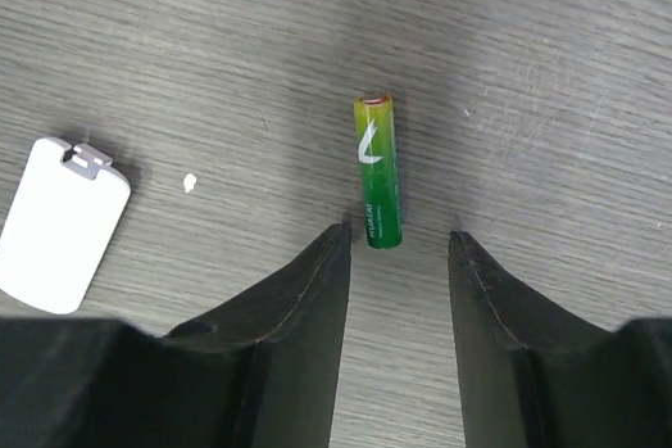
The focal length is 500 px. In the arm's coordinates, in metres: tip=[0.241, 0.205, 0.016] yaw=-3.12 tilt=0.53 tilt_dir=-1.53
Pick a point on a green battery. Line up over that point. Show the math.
Green battery: pixel (372, 108)
Where the gripper would land: (397, 238)
Offset right in the picture ≈ -0.006 m
Offset up in the picture ≈ 0.041 m
Picture right, in the arm's axes = (cos(yaw), sin(yaw)) = (cos(-3.12), sin(-3.12)) = (-1.000, -0.022)
Picture up, in the arm's axes = (-sin(yaw), cos(yaw)) = (0.022, -1.000)
Move = offset right × picture right + offset up × picture up = -0.006 × (-1.000, -0.022) + 0.041 × (0.022, -1.000) = (0.007, -0.041) m
Goal = tip + move = (0.241, 0.205) + (0.007, -0.041) = (0.248, 0.164) m
Distance to move = √(0.007² + (-0.041)²) = 0.042 m
Already lined up (within 0.02 m)? 0.042 ≥ 0.02, so no
